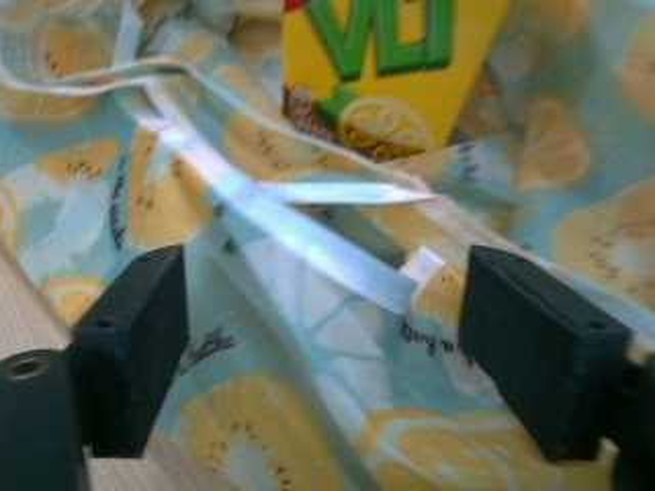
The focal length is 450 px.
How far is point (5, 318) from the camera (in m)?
0.150
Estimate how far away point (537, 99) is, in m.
0.166
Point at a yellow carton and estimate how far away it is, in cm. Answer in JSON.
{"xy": [383, 56], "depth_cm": 13.5}
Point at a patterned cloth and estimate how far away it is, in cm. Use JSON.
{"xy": [113, 156], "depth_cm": 15.9}
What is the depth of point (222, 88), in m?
0.163
